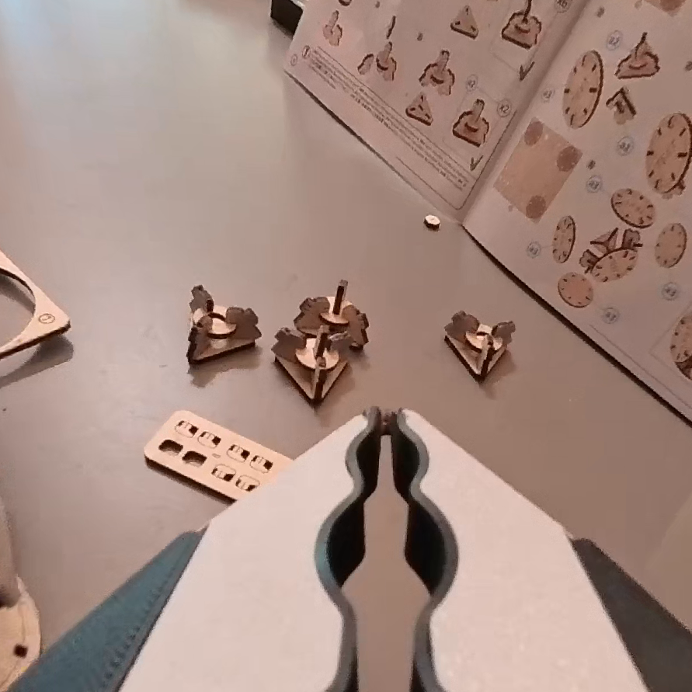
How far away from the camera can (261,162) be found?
1.225 ft

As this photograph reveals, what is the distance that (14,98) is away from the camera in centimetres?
37.0

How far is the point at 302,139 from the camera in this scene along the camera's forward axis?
1.319ft

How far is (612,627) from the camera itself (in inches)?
2.82

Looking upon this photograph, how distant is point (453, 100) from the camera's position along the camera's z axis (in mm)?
369

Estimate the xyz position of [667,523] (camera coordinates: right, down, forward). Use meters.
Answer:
(0.131, 0.073, 0.236)

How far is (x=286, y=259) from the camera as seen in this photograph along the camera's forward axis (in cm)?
31.6

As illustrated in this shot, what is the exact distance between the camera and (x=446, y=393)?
269 millimetres

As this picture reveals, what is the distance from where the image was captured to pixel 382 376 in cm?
26.9

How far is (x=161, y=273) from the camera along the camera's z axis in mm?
291

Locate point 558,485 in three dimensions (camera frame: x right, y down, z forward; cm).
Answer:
(8.7, 5.7, 24.1)
